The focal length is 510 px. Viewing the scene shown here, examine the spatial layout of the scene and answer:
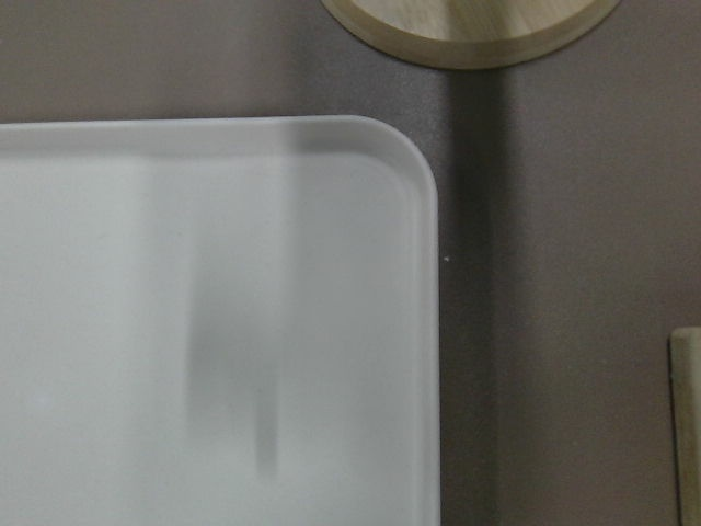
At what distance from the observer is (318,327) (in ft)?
0.643

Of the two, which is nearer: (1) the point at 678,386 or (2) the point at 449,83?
(1) the point at 678,386

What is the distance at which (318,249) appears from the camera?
0.202 meters

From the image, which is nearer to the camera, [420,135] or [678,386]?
[678,386]

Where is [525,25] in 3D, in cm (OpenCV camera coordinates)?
(6.7, -9.2, 19.7)

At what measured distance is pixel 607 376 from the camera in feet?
0.594

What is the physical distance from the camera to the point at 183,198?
21.2 centimetres

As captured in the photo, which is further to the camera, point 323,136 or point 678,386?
point 323,136

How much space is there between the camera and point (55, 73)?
23.1 cm

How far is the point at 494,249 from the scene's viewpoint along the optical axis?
194mm

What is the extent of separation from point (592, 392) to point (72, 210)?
220 mm

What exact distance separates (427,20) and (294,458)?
17.7 centimetres

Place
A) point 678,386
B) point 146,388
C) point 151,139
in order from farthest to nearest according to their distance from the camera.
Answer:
point 151,139 → point 146,388 → point 678,386

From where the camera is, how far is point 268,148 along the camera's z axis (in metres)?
0.212

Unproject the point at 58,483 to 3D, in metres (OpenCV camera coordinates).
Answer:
(-0.114, 0.086, 0.196)

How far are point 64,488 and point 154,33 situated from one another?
19.5 cm

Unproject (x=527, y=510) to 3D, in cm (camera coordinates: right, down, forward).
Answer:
(6.1, 8.7, 17.6)

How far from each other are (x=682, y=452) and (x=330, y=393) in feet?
0.400

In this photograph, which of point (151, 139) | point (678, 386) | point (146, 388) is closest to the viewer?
point (678, 386)

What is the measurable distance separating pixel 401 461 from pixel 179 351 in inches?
3.75

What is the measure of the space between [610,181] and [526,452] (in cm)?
10.6

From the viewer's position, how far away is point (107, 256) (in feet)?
0.693

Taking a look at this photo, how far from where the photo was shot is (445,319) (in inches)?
7.53
